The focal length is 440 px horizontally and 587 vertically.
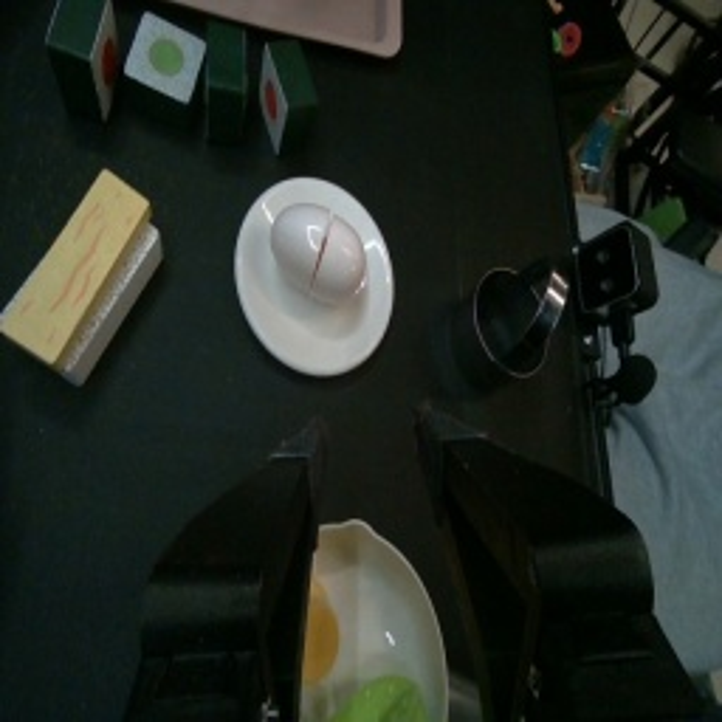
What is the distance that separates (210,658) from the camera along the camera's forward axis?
0.227ft

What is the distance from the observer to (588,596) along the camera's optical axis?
2.80 inches

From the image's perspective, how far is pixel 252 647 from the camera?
0.069 m

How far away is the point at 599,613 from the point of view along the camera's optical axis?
0.234ft

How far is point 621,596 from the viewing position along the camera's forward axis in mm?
71

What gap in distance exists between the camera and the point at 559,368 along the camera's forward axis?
34.0cm

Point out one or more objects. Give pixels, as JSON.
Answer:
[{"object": "egg dish", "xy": [368, 635]}]

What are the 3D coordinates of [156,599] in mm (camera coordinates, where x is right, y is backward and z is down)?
(-33, -70, 28)

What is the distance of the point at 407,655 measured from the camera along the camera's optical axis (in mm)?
241

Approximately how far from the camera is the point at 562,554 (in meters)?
0.072

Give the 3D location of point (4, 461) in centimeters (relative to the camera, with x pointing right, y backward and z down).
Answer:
(-16.9, -20.6, 3.4)
